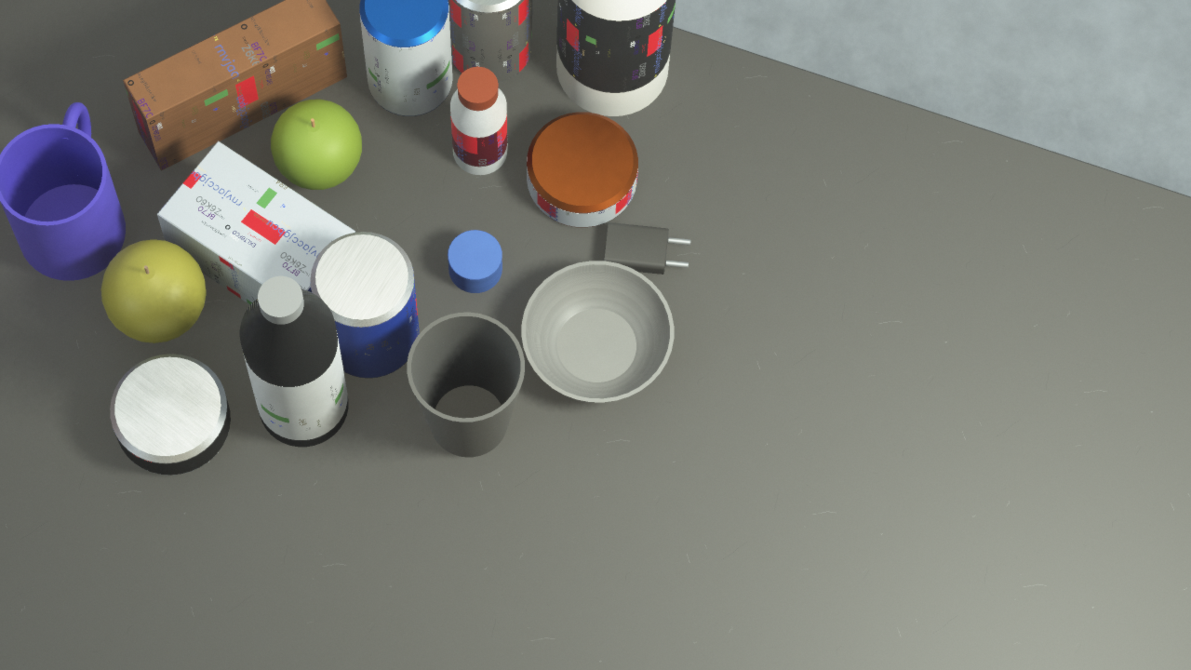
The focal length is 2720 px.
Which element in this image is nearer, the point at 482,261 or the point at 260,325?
the point at 260,325

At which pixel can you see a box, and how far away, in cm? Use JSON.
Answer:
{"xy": [236, 78], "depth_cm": 202.8}

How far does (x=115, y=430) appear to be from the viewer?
1976 millimetres

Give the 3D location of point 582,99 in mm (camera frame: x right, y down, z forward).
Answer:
(-10, -182, 2104)

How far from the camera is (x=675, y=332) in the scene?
6.726 ft

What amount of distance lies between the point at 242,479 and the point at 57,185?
278 mm

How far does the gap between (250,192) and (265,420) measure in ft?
0.558

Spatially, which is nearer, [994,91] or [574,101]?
[574,101]

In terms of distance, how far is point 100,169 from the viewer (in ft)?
6.651

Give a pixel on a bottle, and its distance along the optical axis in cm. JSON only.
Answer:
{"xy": [478, 122], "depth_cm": 201.7}

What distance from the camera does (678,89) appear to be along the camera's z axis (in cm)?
212.6

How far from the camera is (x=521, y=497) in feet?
6.557

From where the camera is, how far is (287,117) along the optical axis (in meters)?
2.046

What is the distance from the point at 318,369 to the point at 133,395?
17.7 centimetres

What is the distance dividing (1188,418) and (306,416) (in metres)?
0.656

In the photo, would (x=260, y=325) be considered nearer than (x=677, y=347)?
Yes

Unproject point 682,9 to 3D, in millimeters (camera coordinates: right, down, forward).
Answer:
(99, -370, 3098)

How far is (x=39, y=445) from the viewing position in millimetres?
2005

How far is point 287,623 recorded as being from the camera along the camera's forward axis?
1.959 metres
